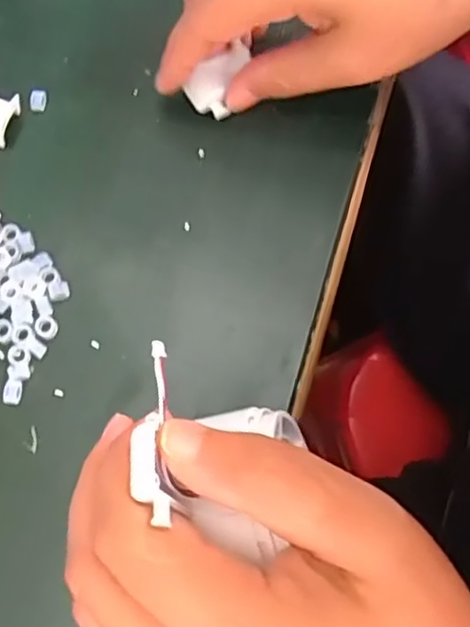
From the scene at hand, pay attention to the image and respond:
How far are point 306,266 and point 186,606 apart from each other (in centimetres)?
15.3

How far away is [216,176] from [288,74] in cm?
5.4

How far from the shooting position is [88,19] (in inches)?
12.37

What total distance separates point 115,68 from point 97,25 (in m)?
0.03

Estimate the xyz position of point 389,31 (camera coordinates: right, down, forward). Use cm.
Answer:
(5.6, -10.4, 24.2)

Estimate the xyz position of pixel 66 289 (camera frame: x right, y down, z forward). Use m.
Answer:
(-0.072, -0.011, 0.275)

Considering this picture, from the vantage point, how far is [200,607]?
0.17 m

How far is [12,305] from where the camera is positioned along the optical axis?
0.897 feet

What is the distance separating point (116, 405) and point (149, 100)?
14.3cm

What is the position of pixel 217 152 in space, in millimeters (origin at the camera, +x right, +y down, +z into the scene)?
(-9, -74, 297)

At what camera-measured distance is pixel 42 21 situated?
316 mm

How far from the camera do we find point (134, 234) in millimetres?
290

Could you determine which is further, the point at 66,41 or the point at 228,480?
the point at 66,41

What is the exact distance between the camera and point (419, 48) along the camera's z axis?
0.25m

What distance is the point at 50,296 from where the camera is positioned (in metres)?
0.28

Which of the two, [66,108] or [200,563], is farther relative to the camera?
[66,108]

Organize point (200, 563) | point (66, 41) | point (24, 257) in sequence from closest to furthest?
point (200, 563) → point (24, 257) → point (66, 41)

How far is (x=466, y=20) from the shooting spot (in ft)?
0.79

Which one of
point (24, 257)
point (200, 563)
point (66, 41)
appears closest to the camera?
point (200, 563)

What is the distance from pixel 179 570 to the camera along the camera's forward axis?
176 millimetres

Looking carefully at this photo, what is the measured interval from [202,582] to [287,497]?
3.0cm

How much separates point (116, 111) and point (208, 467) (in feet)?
0.63
